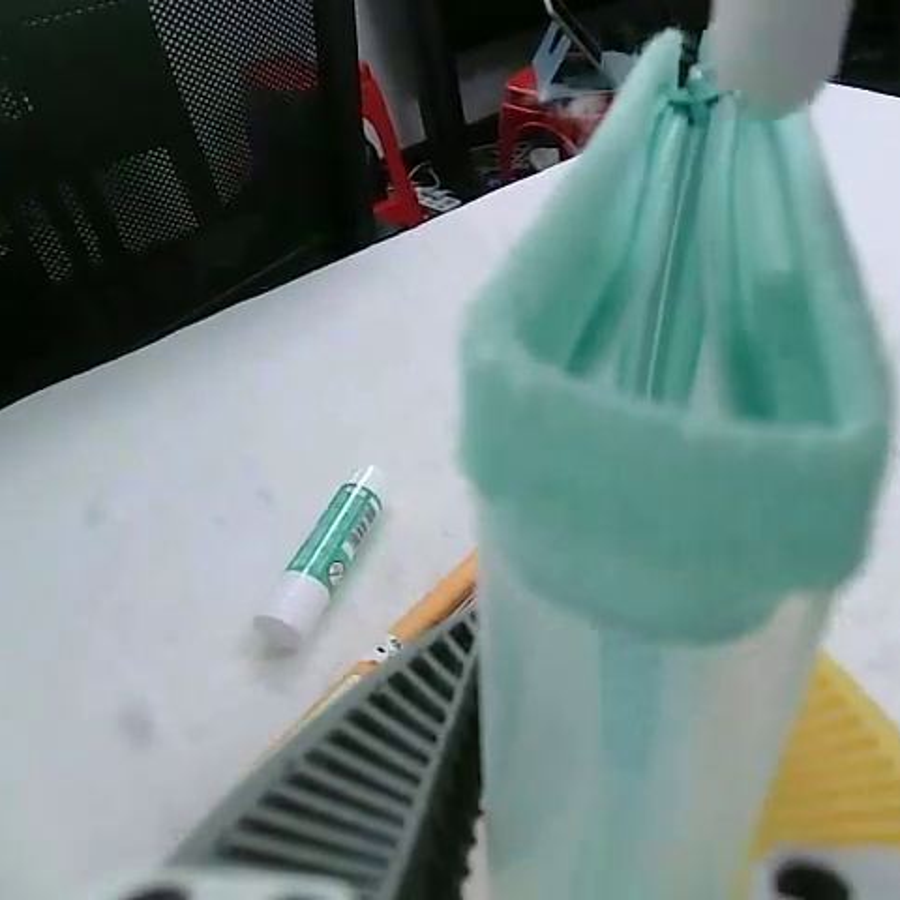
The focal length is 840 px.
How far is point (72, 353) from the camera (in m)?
0.595
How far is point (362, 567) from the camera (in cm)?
33.5
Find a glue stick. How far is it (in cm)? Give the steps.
Position in the image: (327, 552)
Endpoints: (269, 648), (378, 471)
Apparent size = sqrt((378 - 269)**2 + (648 - 471)**2) = 208 px
True size ~ 8.7 cm
Depth = focal length * true size / apparent size = 840 * 8.7 / 208 = 35.1 cm
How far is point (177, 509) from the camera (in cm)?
37.1
